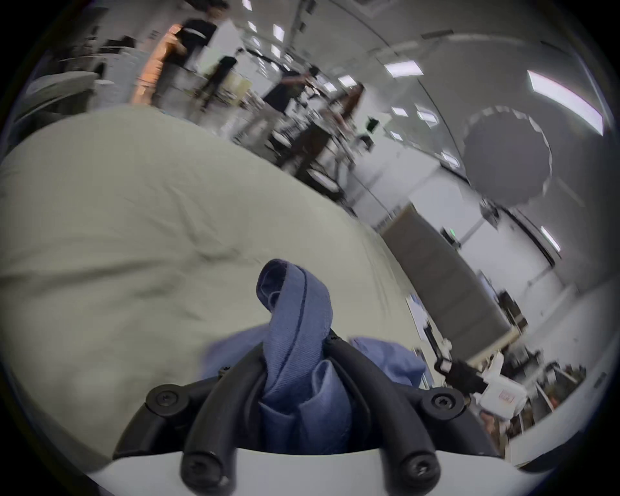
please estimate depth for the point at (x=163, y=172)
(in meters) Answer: 0.35 meters or so.
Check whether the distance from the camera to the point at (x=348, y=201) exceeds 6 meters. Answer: No.
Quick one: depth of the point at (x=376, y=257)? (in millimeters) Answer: The point at (x=376, y=257) sits about 922 millimeters away.
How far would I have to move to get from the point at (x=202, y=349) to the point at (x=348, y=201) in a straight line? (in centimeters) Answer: approx 396 centimeters
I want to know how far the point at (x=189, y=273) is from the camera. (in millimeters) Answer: I'd say 245 millimeters.
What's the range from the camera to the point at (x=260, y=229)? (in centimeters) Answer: About 46 centimeters.
